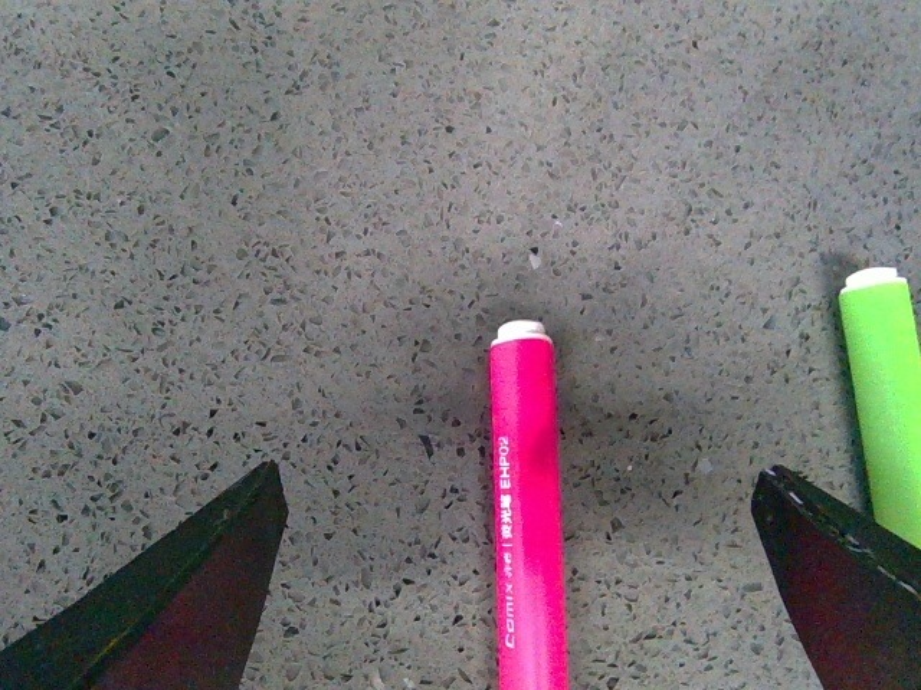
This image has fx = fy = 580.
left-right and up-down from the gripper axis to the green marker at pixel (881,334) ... 9.7cm right and 0.2cm up
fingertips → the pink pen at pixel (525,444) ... 2.8cm
